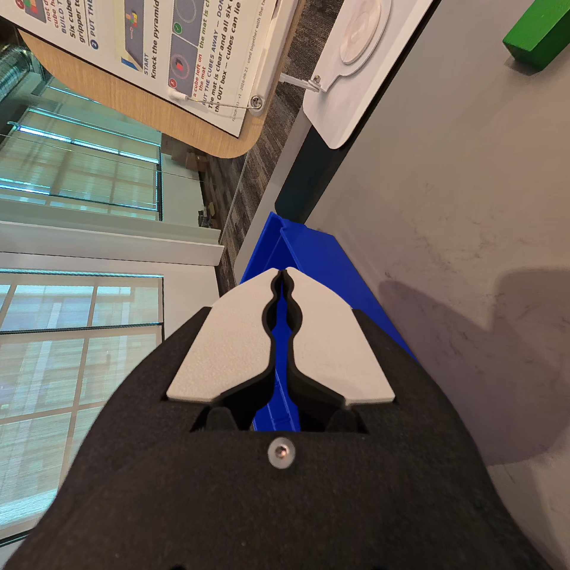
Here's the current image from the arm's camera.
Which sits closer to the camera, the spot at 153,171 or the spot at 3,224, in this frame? the spot at 3,224
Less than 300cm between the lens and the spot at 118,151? no
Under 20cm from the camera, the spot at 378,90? no
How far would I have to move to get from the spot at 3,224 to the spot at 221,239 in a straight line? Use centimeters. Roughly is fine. 217cm
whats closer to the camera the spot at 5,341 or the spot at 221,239 the spot at 5,341
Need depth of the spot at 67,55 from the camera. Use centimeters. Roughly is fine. 23cm
